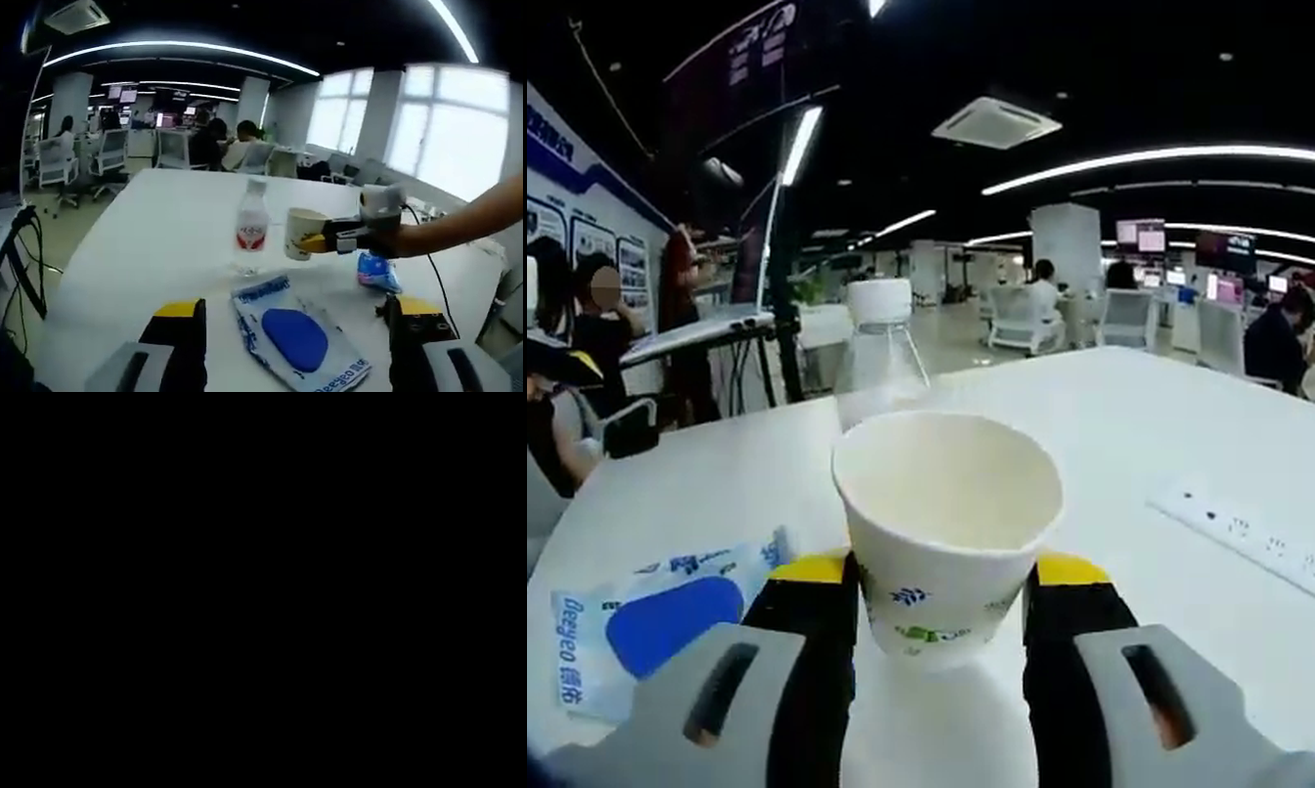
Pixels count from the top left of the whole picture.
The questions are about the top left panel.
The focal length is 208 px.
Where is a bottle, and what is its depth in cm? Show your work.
Location: (251, 225)
Edge pixels: (236, 226), (266, 229)
Span in the image = sqrt((266 - 236)^2 + (229 - 226)^2) = 30 px
Actual span: about 4.9 cm
Distance from the camera = focal length * actual span / span in the image = 208 * 4.9 / 30 = 34.0 cm
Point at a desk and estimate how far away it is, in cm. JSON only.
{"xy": [163, 225], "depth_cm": 44.3}
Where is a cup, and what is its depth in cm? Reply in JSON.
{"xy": [300, 234], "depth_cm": 34.6}
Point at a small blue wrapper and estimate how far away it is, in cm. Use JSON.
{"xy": [379, 271], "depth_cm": 43.0}
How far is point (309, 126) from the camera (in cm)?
464.5
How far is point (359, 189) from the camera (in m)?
1.471
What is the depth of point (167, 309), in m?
0.083
